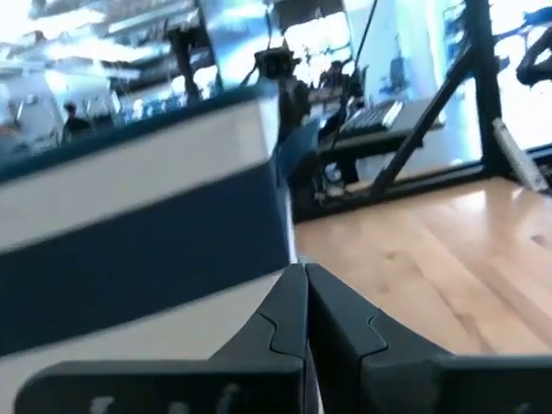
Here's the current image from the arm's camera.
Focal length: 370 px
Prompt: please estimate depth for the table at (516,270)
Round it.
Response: approx. 41cm

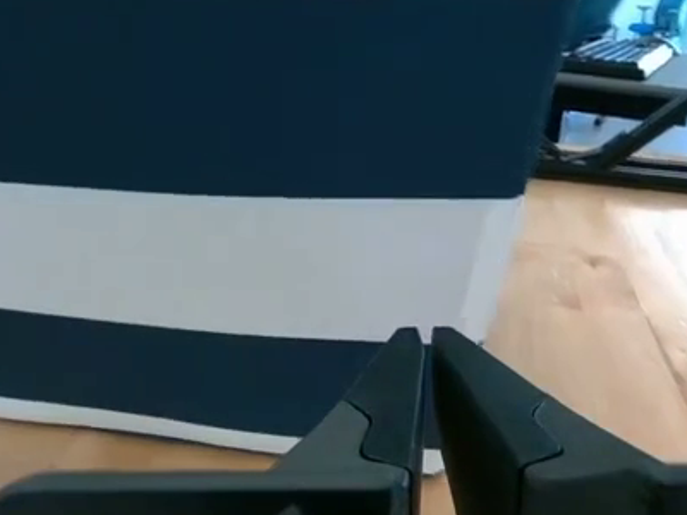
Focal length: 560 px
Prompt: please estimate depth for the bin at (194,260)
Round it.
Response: approx. 20cm

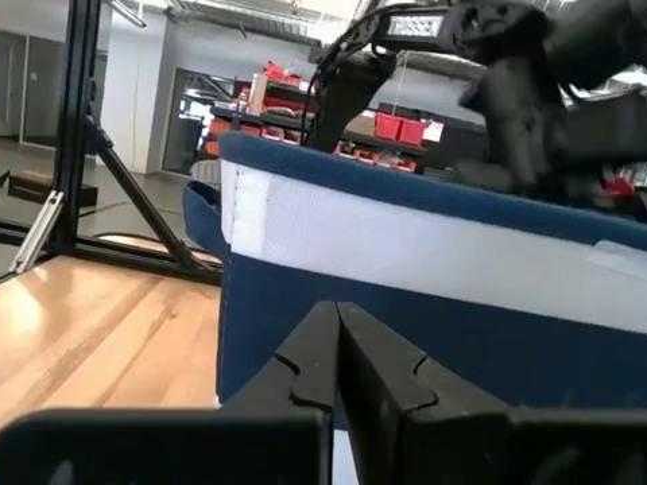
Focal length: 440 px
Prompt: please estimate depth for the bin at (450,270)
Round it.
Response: approx. 15cm

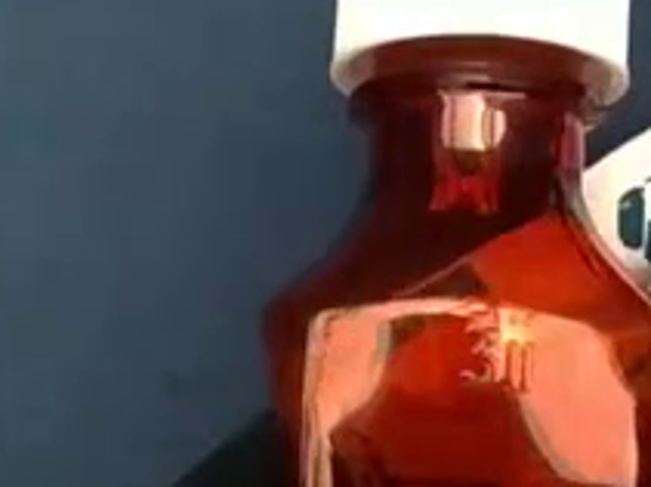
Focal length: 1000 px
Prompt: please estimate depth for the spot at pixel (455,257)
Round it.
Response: approx. 8cm

